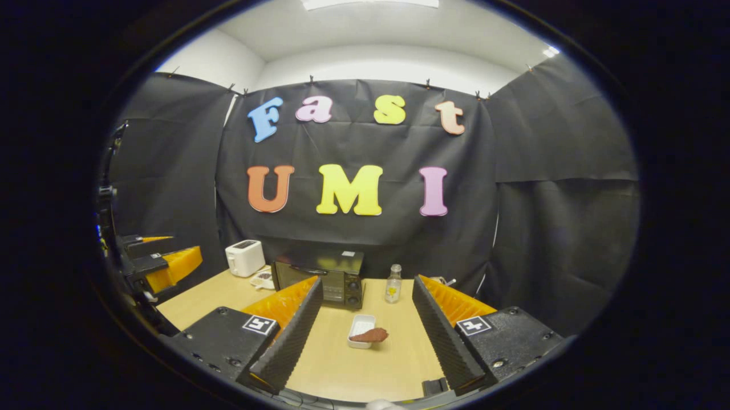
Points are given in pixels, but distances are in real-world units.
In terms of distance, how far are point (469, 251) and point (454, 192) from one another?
1.397 feet

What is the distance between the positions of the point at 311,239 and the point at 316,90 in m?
1.06

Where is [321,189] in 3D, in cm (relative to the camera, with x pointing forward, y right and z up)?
(96.0, -24.7, 13.0)

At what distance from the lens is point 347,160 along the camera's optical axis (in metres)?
0.95

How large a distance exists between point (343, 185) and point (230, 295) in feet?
2.77

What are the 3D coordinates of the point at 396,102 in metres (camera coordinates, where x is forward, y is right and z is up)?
(0.920, 0.175, 0.749)

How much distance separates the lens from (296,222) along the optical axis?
3.177 ft

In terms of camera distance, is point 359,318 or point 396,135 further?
point 396,135

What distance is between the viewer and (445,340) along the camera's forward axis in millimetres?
65

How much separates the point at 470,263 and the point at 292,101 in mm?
1632

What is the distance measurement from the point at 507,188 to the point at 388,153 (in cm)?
75.4

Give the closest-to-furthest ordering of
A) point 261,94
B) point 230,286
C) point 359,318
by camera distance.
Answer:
point 359,318 → point 230,286 → point 261,94

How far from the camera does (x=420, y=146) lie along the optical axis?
93.5 cm

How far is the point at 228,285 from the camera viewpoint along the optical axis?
0.61m

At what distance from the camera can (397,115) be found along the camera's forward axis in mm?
929

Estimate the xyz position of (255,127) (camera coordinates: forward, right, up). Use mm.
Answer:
(889, -709, 597)

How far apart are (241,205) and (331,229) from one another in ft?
2.00

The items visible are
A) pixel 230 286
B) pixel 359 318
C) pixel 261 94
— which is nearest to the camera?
pixel 359 318

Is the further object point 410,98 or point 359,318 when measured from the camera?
point 410,98

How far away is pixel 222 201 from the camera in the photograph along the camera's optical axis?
3.122 feet

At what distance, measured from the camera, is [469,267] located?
98.2 centimetres

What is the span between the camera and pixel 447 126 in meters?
0.93

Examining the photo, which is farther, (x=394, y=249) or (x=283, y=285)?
(x=394, y=249)
